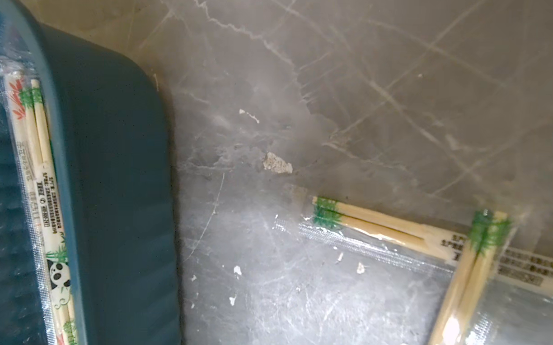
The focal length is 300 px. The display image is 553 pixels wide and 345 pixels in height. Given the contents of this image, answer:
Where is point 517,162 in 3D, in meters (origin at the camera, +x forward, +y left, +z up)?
(0.110, -0.084, 0.003)

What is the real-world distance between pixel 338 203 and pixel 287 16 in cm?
7.9

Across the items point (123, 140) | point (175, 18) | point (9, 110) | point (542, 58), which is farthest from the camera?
point (9, 110)

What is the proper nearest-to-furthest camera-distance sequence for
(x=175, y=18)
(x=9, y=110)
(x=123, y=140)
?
(x=123, y=140) < (x=175, y=18) < (x=9, y=110)

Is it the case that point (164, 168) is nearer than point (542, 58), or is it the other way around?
point (542, 58)

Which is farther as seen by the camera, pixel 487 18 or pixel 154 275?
pixel 154 275

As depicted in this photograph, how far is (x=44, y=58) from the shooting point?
10.5 centimetres

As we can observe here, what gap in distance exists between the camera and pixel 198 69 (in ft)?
0.518

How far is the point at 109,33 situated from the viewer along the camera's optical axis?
0.589 ft

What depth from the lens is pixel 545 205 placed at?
4.20 inches

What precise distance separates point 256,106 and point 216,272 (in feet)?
0.283

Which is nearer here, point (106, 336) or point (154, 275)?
point (106, 336)

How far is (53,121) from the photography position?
108 mm

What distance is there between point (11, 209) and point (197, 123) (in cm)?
16.9

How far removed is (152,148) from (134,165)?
0.015 m

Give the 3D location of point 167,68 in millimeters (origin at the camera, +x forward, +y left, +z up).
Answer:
(165, 59, 52)

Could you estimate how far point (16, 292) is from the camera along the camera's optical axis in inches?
8.48

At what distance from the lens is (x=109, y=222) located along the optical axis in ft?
0.421

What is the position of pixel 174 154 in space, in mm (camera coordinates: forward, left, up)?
(169, 57, 9)

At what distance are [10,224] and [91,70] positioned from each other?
0.164 meters

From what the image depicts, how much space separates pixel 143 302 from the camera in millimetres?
146

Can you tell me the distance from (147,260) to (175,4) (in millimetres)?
123

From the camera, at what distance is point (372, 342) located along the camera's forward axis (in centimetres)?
13.5
